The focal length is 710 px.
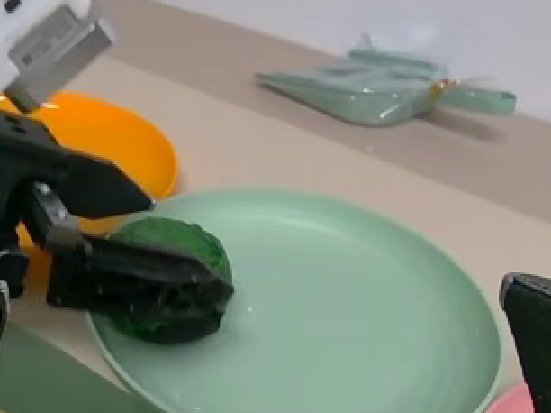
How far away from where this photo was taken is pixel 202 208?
402 millimetres

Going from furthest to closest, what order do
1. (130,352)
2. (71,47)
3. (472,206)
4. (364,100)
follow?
(364,100), (472,206), (130,352), (71,47)

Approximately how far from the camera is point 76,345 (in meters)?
0.303

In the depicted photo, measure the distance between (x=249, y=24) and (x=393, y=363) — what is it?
509 mm

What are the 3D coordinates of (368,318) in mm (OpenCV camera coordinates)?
(45, 56, 356)

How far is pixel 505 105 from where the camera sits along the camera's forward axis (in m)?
0.604

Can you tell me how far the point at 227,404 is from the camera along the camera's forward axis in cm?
28.7

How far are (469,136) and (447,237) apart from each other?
0.593ft

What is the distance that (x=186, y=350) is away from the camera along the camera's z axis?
0.311 meters

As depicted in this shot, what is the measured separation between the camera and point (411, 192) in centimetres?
49.6

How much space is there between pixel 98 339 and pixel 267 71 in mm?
422

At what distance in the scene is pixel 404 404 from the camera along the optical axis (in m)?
0.298

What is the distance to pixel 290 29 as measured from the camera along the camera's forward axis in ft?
2.414

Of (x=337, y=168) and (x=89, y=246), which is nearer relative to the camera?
(x=89, y=246)

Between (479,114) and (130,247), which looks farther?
(479,114)

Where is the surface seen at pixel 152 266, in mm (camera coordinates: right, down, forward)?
(-49, 24, 277)

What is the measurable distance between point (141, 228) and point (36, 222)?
0.275 ft

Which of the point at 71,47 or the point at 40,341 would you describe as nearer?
the point at 71,47

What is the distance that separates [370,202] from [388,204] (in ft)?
0.039

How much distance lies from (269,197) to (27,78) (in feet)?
0.655

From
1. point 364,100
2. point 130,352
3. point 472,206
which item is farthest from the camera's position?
point 364,100

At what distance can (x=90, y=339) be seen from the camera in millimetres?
308

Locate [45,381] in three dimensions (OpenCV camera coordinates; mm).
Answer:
(-94, 72, 279)
